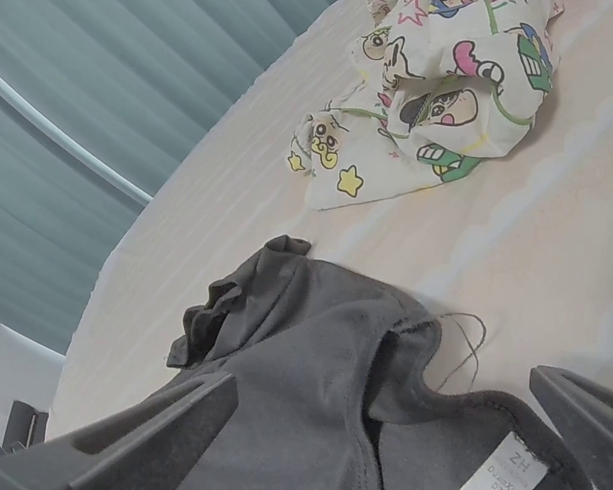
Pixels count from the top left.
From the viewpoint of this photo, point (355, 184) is 22cm away.
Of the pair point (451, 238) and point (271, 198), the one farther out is point (271, 198).
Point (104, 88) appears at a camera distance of 126cm.
